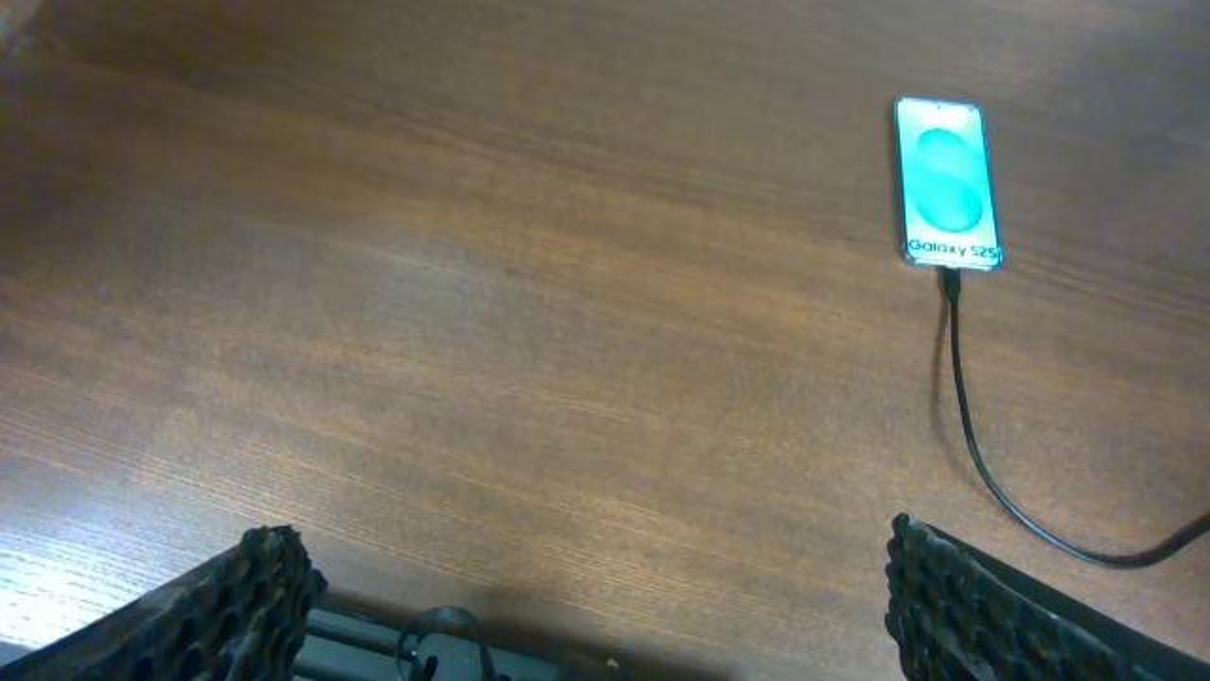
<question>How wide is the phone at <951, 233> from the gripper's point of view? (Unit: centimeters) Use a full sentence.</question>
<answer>To grasp the phone at <951, 233>, the gripper must open about 7.0 centimeters.</answer>
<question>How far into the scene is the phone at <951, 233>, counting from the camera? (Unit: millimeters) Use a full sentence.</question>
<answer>From the viewpoint of this photo, the phone at <951, 233> is 452 millimeters away.</answer>
